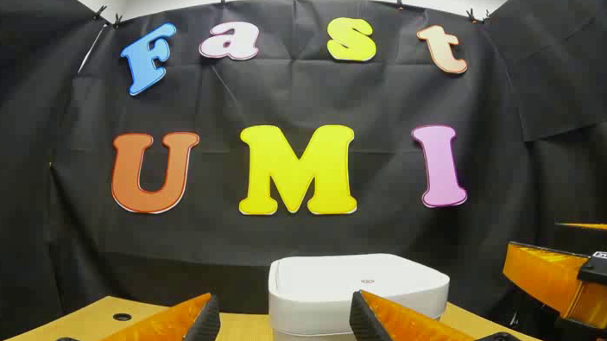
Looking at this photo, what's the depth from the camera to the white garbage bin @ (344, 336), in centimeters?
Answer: 20.8 centimeters or so.
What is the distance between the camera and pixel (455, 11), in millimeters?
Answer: 1081 millimeters from the camera.
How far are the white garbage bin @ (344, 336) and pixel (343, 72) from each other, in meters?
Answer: About 0.916 meters, straight-line.
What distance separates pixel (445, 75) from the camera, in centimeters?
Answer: 90.1 centimeters or so.
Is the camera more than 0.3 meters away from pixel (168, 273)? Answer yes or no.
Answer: Yes.
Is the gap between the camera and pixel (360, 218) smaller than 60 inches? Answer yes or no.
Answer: Yes.
